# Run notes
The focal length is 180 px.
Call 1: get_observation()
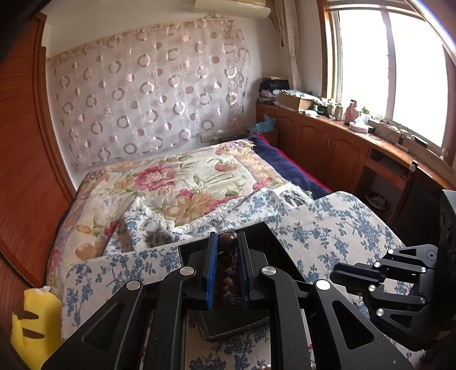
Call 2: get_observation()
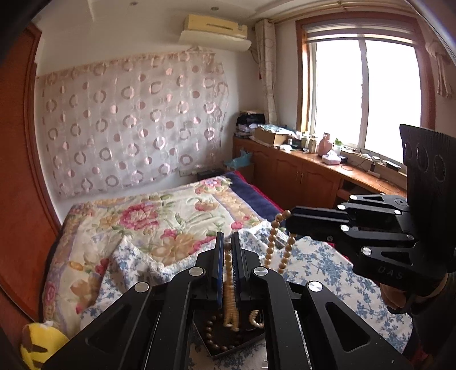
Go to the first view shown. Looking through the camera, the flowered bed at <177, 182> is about 0.975 metres away.
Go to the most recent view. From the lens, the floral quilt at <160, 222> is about 0.997 metres away.
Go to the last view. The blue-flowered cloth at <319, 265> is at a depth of 0.389 metres.
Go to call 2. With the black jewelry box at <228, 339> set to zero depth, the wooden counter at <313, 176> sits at 1.134 metres.
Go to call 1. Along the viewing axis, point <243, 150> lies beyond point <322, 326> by 1.245 metres.
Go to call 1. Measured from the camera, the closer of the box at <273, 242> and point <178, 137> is the box at <273, 242>.
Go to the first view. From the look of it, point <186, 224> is 0.694 metres from the camera.
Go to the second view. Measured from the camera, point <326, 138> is 1.377 metres away.
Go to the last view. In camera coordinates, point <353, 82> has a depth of 1.139 metres.
